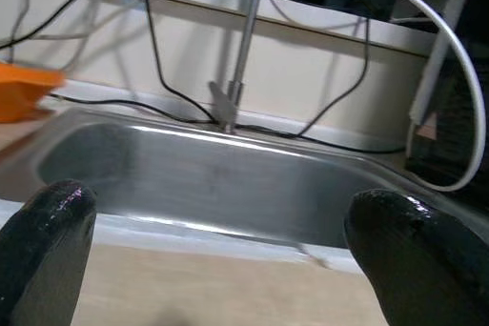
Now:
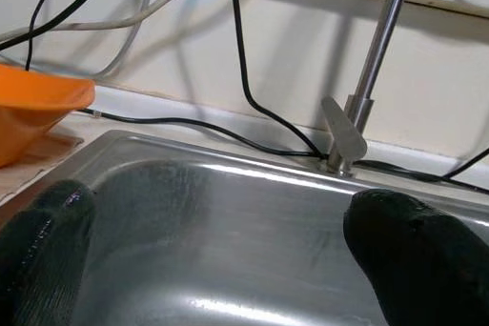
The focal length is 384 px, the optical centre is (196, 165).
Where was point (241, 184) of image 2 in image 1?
[161, 139]
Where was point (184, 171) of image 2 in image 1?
[123, 131]
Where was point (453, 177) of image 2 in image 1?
[303, 134]
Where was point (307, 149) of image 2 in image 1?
[207, 118]
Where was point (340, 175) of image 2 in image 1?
[226, 133]
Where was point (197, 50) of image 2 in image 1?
[130, 53]
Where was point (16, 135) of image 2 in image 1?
[28, 101]
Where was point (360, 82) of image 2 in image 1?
[235, 72]
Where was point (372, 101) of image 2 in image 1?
[243, 84]
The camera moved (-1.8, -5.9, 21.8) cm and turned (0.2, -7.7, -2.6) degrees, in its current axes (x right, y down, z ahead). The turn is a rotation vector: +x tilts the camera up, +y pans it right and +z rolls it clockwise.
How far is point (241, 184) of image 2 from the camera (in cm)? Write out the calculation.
In image 1: (161, 139)
Lens distortion: small
With the camera's turn undone = (161, 139) rotated by (-0.2, 7.7, 2.6) degrees = (214, 140)
Shift in y = 140 - 184 = -44 px
Pixels from centre = 140 - 165 = -25 px
Depth = (focal length * move down - pixels from centre * move ahead) / shift = (384 * (-5.9) - (-25) * 21.8) / (-44) = (-2265.6 - (-545)) / (-44) = -1720.6 / (-44) = 39.1 cm
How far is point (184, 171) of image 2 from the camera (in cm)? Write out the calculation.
In image 1: (123, 131)
Lens distortion: small
With the camera's turn undone = (123, 131) rotated by (-0.2, 7.7, 2.6) degrees = (177, 131)
Shift in y = 131 - 171 = -40 px
Pixels from centre = 131 - 165 = -34 px
Depth = (focal length * move down - pixels from centre * move ahead) / shift = (384 * (-5.9) - (-34) * 21.8) / (-40) = (-2265.6 - (-741.2)) / (-40) = -1524.4 / (-40) = 38.1 cm
